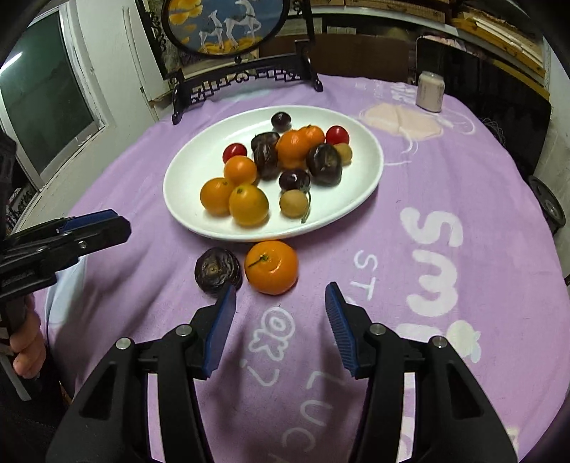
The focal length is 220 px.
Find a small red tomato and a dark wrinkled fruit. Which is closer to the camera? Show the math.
Small red tomato: at (335, 135), depth ≈ 23.8 cm
Dark wrinkled fruit: at (323, 160), depth ≈ 20.8 cm
Depths: 20.8 < 23.8
Answer: dark wrinkled fruit
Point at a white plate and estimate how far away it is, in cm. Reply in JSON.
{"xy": [196, 163], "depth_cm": 27.3}
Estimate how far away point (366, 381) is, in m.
0.116
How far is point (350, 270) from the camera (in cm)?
17.1
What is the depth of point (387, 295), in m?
0.152
